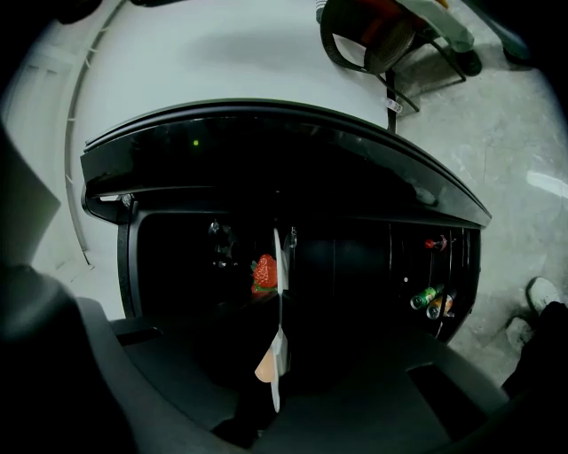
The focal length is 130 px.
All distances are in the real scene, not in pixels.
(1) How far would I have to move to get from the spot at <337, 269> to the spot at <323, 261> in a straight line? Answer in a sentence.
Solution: In the real scene, the spot at <337, 269> and the spot at <323, 261> are separated by 6.2cm, point to point.
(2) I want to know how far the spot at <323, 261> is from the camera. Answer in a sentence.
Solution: Along the camera's viewing axis, the spot at <323, 261> is 41.7cm out.
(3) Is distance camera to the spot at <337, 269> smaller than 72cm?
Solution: Yes.
